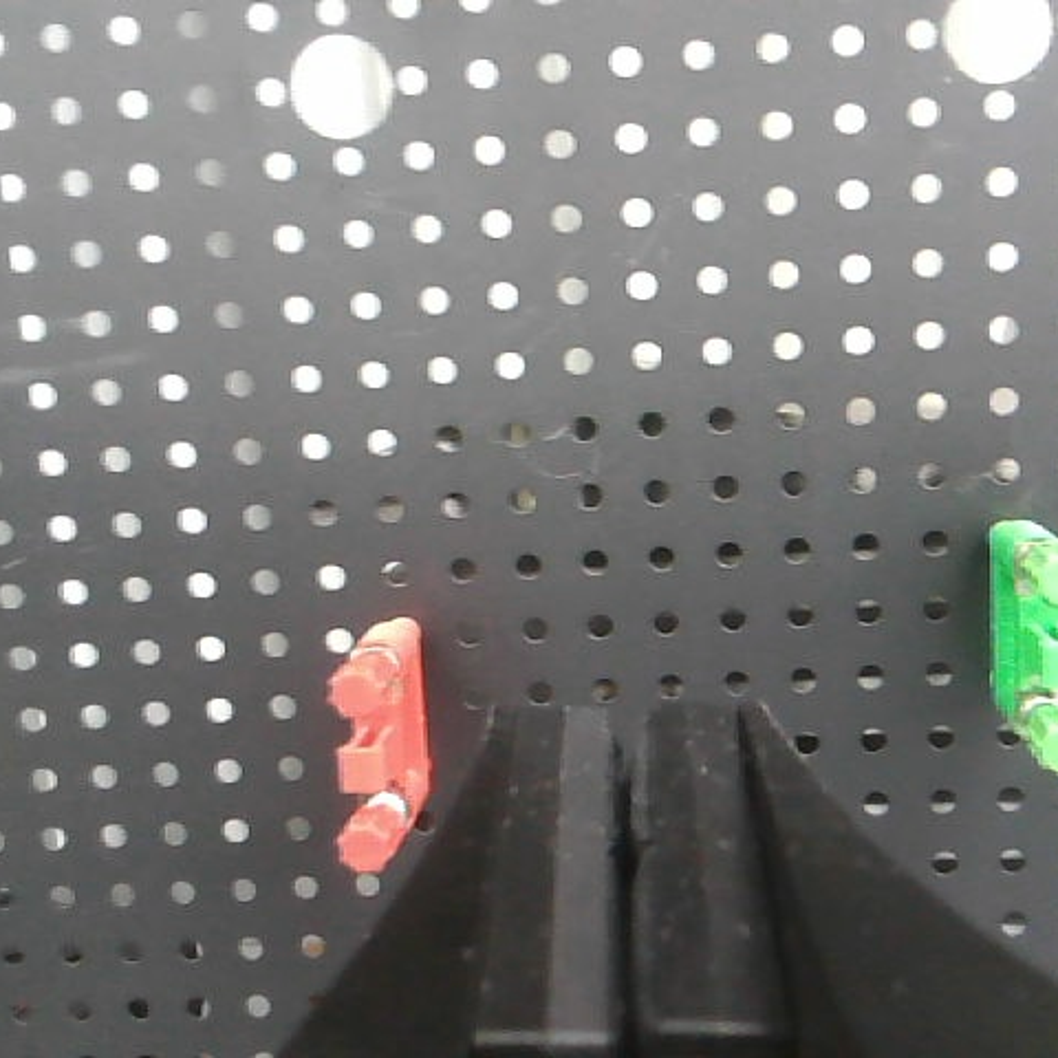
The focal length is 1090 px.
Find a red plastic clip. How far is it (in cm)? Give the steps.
Position in the image: (378, 684)
Edge pixels: (373, 626), (387, 857)
Apparent size = √((387 - 373)² + (857 - 626)²) = 231 px
Physical size ≈ 5.4 cm
Depth = focal length · physical size / apparent size = 1090 · 5.4 / 231 = 25.5 cm
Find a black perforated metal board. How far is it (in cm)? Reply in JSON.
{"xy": [649, 369], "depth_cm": 25.7}
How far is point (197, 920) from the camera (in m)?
0.285
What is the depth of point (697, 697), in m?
0.269
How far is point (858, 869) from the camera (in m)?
0.080
